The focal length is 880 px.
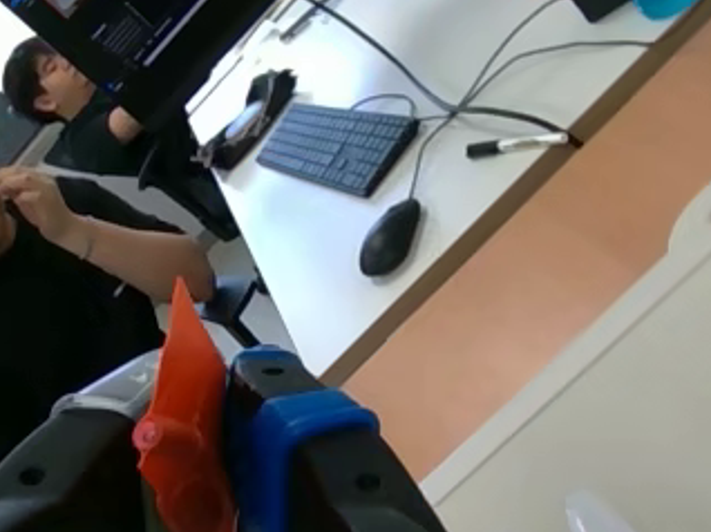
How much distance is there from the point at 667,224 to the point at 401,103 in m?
0.53

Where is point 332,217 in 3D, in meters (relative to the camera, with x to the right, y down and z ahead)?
(-0.030, -0.058, 1.103)

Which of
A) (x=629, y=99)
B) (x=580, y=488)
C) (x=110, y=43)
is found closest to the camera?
(x=580, y=488)

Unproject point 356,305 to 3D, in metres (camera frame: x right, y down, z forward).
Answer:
(0.001, 0.042, 0.930)

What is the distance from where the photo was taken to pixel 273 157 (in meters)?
1.34

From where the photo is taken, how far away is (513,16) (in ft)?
3.58

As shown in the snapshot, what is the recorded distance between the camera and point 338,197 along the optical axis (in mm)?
1125

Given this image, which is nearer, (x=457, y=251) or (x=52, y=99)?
(x=457, y=251)

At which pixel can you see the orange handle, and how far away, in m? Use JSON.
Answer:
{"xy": [182, 434], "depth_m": 0.101}

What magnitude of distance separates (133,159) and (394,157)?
159.0cm

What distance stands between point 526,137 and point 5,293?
2.552ft

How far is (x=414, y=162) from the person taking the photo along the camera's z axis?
1.04 meters

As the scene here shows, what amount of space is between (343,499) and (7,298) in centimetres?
126.0

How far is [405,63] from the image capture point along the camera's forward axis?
123.1 centimetres

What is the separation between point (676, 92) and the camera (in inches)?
31.31

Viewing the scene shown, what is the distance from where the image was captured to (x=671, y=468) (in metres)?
0.30

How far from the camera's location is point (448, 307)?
831mm

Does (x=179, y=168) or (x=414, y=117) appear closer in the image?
(x=414, y=117)
